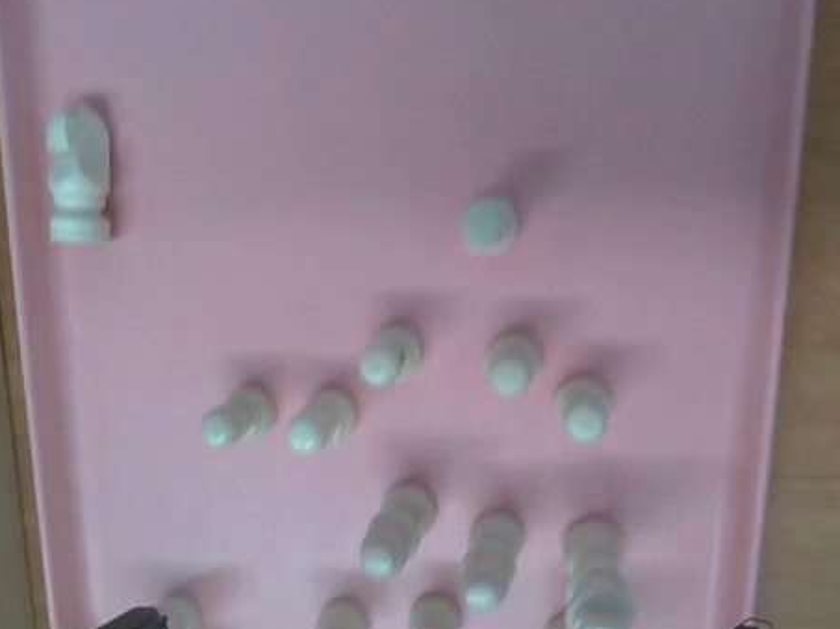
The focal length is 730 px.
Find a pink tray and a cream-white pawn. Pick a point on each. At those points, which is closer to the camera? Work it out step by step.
Pink tray: at (314, 112), depth ≈ 20.6 cm
Cream-white pawn: at (342, 626), depth ≈ 23.0 cm
Depths: 20.6 < 23.0
Closer: pink tray
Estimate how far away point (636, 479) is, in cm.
21.3
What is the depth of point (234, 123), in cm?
21.0
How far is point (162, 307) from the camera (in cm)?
22.4
